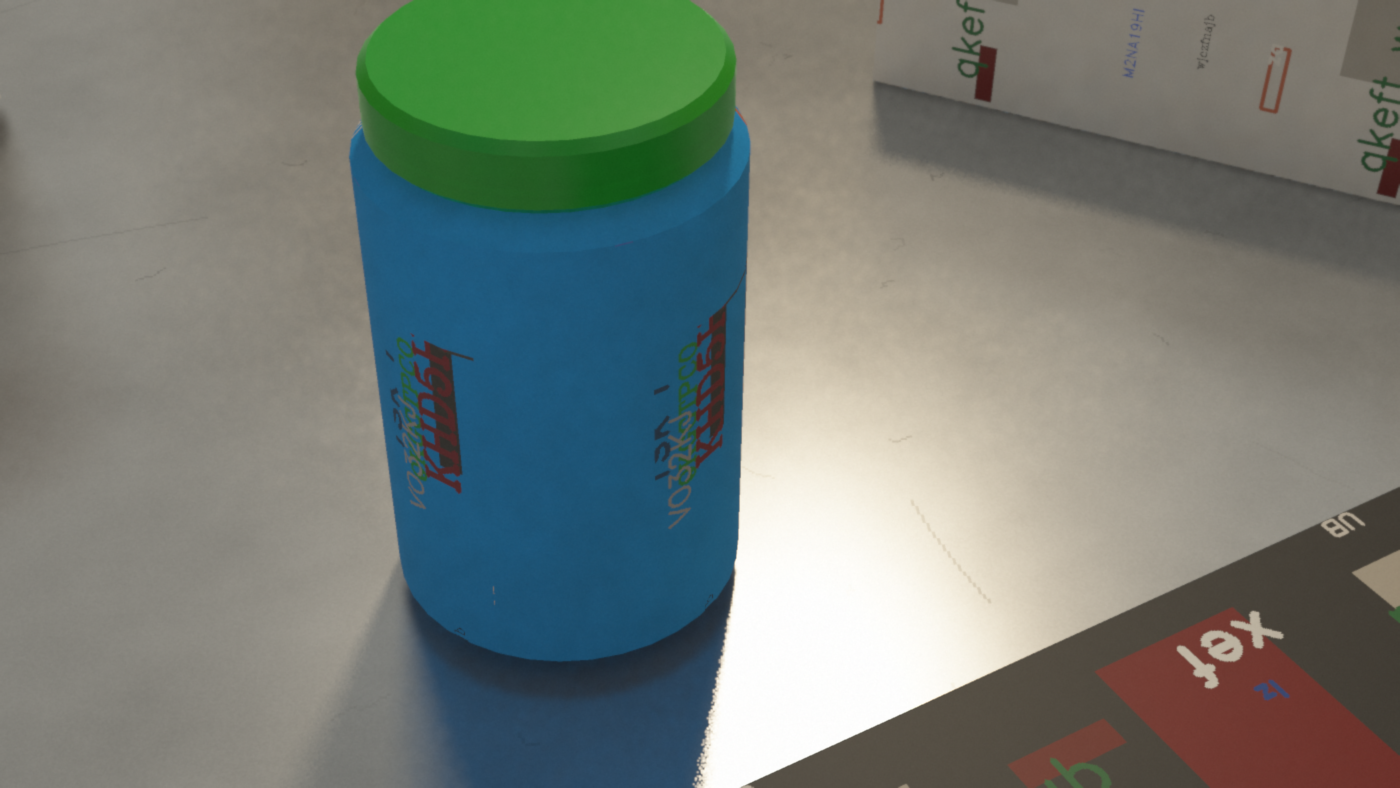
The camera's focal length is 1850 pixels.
Q1. Checking: how far is the jar at column 557, row 312 from my camera right now (centimeters)? No need to be exact. Say it as you would aloud.
A1. Thirty-four centimetres.

Q2. Depth reading at the surface at column 600, row 447 (centimeters)? No need to be exact. Say it as you would aloud.
A2. Thirty-six centimetres.

Q3. From this vantage point, how far off is the surface at column 646, row 146 (centimeters)? No need to be exact. Say it as you would aloud.
A3. Thirty-three centimetres.

Q4. Are the camera and the surface at column 398, row 463 separated by more than 29 centimetres? (yes/no)
A4. Yes.

